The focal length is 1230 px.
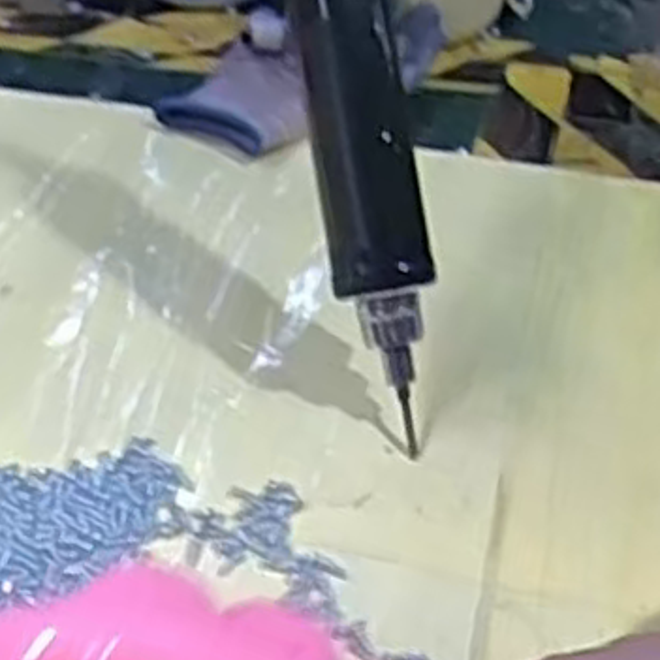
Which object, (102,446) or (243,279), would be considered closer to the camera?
(102,446)

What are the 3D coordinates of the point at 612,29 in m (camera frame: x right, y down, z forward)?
(0.186, -0.198, 0.798)

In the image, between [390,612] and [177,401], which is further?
[177,401]

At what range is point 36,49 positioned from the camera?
0.756m

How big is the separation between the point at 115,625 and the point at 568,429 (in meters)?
0.235

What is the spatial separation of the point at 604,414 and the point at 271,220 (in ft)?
0.659

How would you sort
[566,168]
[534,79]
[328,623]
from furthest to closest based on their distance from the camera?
[534,79] → [566,168] → [328,623]

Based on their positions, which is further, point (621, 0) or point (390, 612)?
point (621, 0)

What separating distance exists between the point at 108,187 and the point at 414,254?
0.766 feet

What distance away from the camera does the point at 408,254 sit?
48.7 centimetres

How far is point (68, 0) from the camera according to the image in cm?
80.3

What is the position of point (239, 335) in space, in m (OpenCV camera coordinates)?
(-0.041, 0.002, 0.564)

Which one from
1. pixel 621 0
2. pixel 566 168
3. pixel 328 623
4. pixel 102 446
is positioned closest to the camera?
pixel 328 623

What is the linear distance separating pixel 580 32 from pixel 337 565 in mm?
468

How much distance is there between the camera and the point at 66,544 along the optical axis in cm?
47.9

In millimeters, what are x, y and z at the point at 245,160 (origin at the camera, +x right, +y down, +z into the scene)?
(-46, -93, 669)

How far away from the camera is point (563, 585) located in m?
0.461

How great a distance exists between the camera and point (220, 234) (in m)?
0.628

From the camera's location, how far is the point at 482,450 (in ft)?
1.678

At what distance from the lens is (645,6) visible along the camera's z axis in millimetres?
805

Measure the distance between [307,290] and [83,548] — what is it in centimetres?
16.3

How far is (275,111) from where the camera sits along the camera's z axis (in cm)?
67.2

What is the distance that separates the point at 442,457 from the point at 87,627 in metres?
0.196
